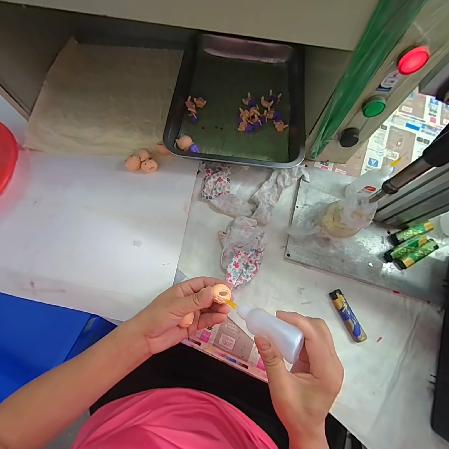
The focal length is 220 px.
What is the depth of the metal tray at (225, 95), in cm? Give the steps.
Endpoints: (162, 136), (306, 136)
True span ≈ 30.7 cm
Span in the image = 306 - 162 = 144 px
Distance from the camera = focal length · true span / span in the image = 220 · 30.7 / 144 = 46.9 cm
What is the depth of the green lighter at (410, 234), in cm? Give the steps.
Endpoints: (389, 241), (432, 224)
True span ≈ 8.4 cm
Span in the image = √((432 - 389)² + (241 - 224)²) = 46 px
Distance from the camera = focal length · true span / span in the image = 220 · 8.4 / 46 = 40.2 cm
